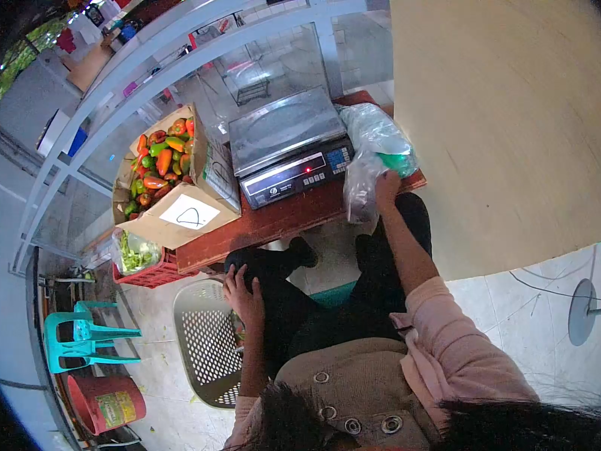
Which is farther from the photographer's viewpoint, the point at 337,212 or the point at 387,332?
the point at 337,212

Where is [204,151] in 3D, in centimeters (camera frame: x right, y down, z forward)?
(-25.1, -19.0, 54.2)

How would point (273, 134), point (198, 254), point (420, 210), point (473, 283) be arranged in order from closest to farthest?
point (420, 210) < point (273, 134) < point (198, 254) < point (473, 283)

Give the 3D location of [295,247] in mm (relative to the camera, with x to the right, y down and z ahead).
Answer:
(-22, 96, 1008)

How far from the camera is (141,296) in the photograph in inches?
49.06

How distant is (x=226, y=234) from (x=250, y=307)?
301mm

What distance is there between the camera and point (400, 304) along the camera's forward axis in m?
0.427

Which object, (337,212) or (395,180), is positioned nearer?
(395,180)

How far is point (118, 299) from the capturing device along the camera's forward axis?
1311 millimetres

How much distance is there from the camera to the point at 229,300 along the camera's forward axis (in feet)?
1.727

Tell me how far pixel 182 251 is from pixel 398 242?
68.7 cm

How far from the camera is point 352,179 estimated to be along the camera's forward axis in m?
0.563

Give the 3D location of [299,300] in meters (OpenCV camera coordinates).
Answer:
(-0.005, 0.205, 0.611)

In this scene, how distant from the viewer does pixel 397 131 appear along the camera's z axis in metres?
0.623

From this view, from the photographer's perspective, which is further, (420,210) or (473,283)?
(473,283)

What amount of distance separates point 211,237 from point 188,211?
16.7 cm

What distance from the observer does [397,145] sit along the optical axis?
61.7cm

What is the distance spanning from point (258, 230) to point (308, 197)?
0.589 feet

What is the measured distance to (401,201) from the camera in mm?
546

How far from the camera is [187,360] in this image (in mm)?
655

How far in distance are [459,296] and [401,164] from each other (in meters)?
0.683

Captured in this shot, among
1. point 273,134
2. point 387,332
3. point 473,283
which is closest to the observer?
point 387,332

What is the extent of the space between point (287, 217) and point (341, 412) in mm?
545
